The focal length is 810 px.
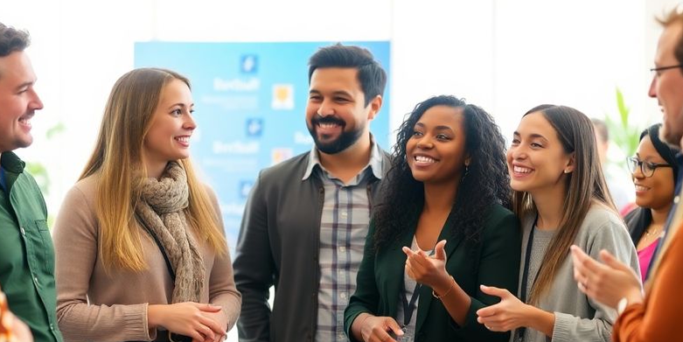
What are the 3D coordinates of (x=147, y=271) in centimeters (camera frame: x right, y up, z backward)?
(-61, -31, -254)

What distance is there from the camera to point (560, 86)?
660cm

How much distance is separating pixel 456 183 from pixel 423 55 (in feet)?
12.4

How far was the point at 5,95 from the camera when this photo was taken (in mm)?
2146

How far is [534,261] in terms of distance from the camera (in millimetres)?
2538

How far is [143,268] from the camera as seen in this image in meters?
2.52

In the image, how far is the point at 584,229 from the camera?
243cm

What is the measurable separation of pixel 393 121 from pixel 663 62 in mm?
4494

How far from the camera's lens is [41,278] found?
211 centimetres

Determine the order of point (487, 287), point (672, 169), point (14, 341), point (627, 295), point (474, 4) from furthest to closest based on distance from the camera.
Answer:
1. point (474, 4)
2. point (672, 169)
3. point (487, 287)
4. point (627, 295)
5. point (14, 341)

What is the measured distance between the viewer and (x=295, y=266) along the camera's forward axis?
9.82ft

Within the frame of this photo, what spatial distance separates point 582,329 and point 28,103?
166 cm

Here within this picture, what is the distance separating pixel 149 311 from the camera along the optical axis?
96.5 inches

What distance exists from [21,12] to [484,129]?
520 cm

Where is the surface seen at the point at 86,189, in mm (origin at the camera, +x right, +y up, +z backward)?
(-804, -58, -2557)

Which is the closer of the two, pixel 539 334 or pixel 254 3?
pixel 539 334

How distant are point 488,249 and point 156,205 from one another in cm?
107

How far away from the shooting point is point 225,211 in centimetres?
599

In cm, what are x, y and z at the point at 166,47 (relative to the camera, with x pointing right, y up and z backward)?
(-129, 91, -597)

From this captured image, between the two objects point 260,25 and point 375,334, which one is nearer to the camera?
point 375,334

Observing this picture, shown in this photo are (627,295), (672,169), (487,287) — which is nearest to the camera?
(627,295)

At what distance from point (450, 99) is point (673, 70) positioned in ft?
3.26

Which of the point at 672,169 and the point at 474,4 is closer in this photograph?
the point at 672,169
